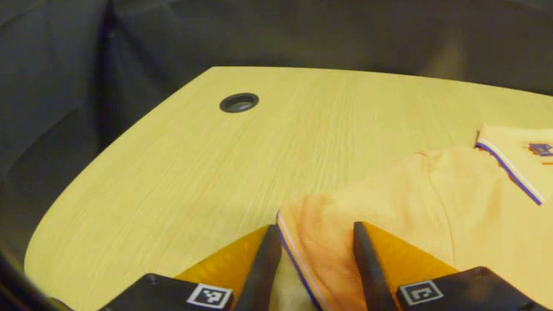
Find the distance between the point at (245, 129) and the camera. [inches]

9.7 in

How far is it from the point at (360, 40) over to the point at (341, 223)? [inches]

12.9 in

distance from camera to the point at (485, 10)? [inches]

7.7 in

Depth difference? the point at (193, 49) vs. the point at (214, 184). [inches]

10.2 in

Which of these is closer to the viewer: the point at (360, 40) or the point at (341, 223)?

The point at (341, 223)

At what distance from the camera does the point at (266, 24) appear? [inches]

14.2 in

